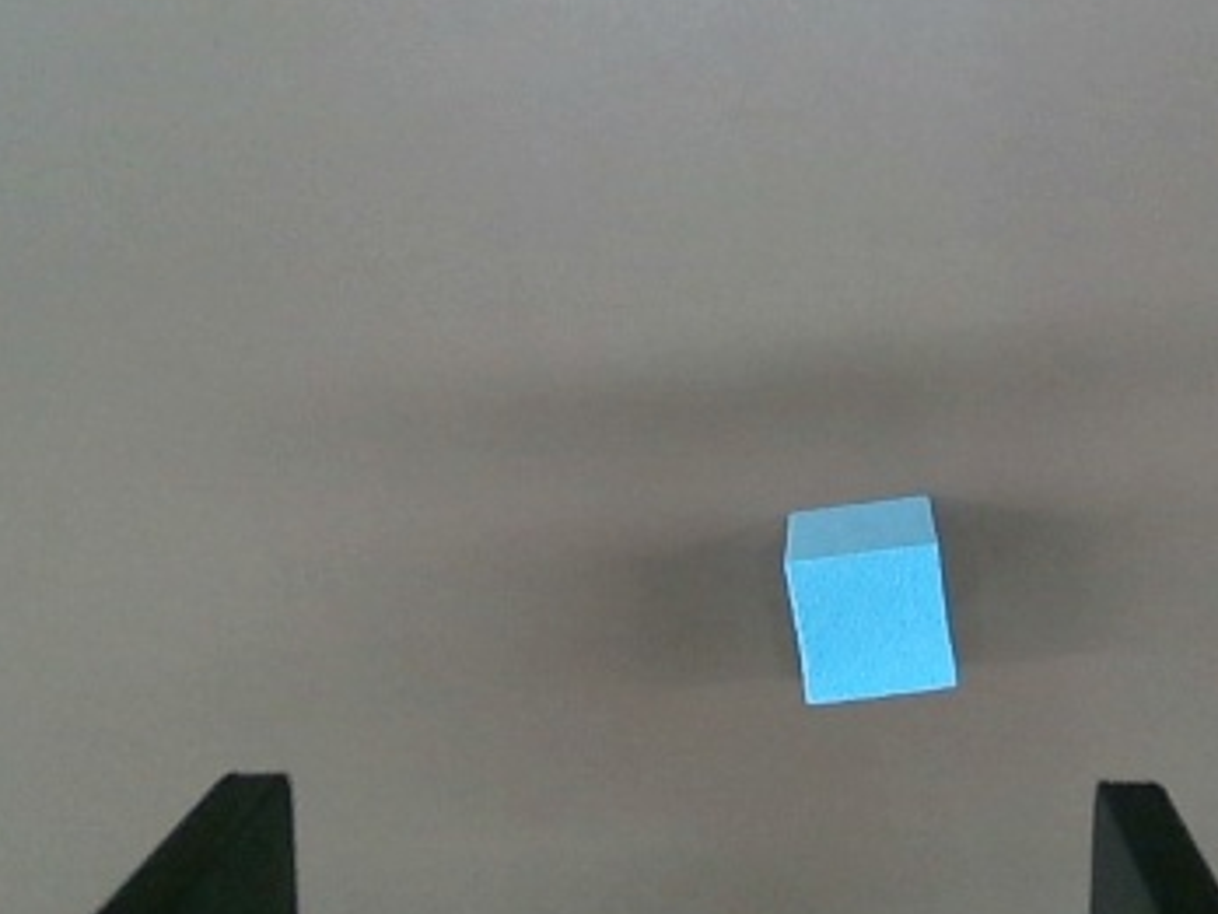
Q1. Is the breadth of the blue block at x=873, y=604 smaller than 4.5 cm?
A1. no

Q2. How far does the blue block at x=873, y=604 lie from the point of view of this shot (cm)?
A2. Estimated at 52.0 cm.

